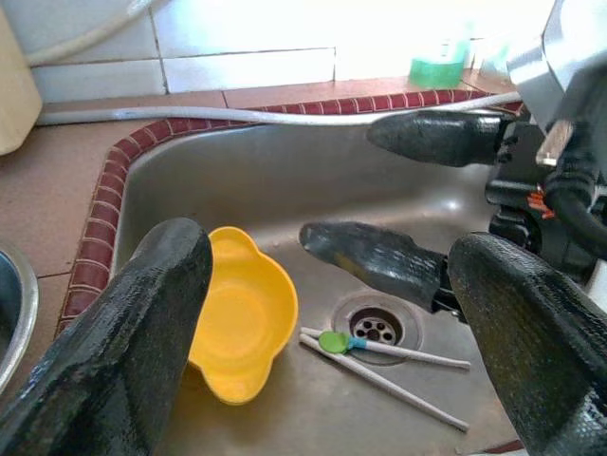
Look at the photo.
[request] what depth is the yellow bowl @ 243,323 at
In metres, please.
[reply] 0.336
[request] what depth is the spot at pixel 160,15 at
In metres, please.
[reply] 0.375
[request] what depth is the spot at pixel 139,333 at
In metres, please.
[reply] 0.061
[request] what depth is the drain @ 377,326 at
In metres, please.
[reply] 0.386
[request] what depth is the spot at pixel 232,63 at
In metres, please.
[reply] 0.420
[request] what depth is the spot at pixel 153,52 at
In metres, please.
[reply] 0.391
